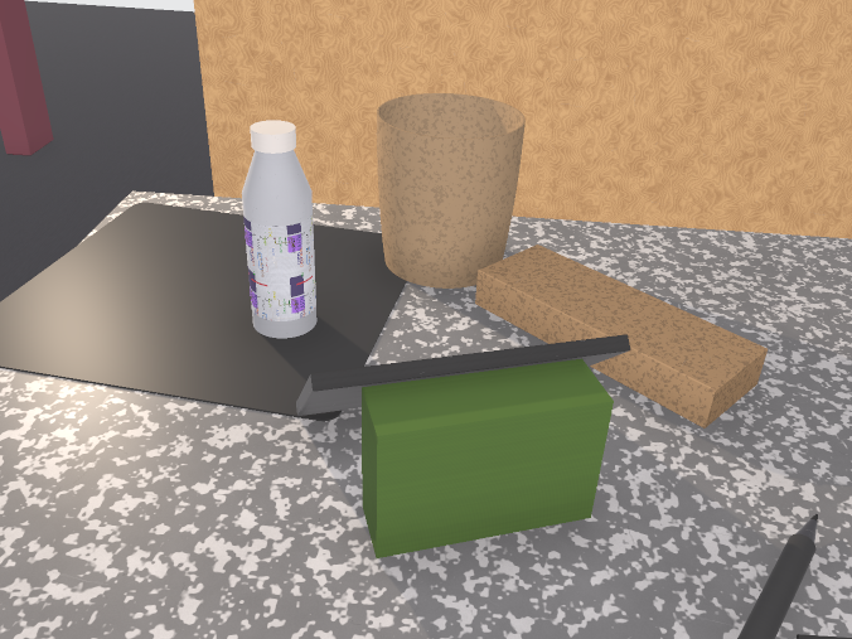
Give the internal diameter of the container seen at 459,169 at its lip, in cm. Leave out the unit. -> 12
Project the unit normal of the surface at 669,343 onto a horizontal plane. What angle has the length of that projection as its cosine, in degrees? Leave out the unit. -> 90
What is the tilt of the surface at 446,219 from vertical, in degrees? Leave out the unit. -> 3
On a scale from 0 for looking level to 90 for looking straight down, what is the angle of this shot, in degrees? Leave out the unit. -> 32
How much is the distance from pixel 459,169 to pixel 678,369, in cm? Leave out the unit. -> 22
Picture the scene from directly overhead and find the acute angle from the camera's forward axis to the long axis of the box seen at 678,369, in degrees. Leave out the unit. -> 45
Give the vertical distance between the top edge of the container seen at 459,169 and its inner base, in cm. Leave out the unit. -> 13
